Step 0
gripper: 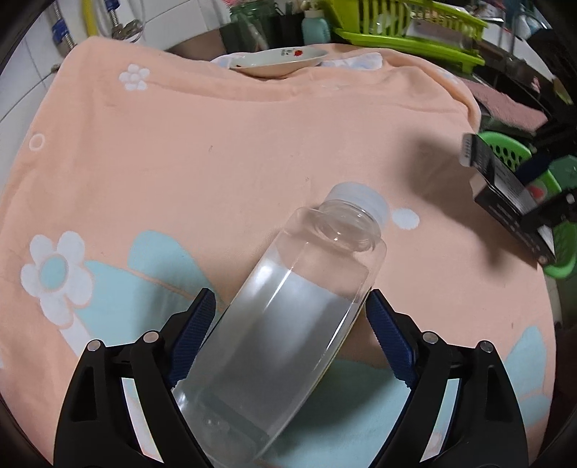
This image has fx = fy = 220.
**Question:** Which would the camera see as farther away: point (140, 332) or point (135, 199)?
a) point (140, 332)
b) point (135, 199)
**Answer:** b) point (135, 199)

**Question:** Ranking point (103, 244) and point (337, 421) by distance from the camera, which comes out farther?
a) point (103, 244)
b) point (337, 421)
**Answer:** a) point (103, 244)

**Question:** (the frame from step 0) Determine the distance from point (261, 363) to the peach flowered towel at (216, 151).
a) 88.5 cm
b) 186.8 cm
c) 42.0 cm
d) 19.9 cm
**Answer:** d) 19.9 cm

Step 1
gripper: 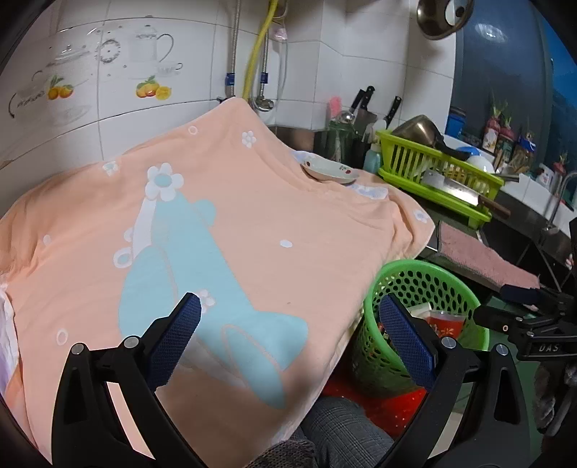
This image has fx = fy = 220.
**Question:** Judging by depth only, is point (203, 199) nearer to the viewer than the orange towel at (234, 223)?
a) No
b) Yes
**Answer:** a) No

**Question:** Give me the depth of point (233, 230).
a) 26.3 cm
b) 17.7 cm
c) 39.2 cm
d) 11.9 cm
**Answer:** c) 39.2 cm

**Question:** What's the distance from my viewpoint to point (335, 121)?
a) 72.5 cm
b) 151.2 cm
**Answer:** a) 72.5 cm

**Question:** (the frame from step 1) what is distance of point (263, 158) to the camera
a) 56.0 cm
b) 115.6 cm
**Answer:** a) 56.0 cm

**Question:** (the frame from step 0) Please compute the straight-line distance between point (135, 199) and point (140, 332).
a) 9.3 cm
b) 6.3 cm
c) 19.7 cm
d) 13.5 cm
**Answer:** d) 13.5 cm

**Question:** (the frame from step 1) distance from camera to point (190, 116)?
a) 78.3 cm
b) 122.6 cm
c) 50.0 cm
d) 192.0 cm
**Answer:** c) 50.0 cm

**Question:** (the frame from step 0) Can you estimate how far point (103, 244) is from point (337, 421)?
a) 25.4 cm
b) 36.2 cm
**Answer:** a) 25.4 cm

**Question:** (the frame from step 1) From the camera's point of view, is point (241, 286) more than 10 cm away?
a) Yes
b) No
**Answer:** a) Yes

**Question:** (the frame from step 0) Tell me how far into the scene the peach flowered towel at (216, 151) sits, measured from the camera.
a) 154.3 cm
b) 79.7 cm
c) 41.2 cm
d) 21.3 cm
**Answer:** d) 21.3 cm

